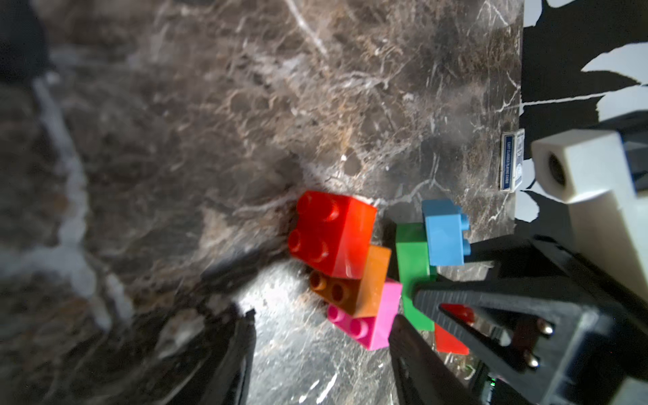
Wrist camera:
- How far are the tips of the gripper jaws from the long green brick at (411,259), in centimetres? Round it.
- 8 centimetres
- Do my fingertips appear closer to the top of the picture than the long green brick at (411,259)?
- no
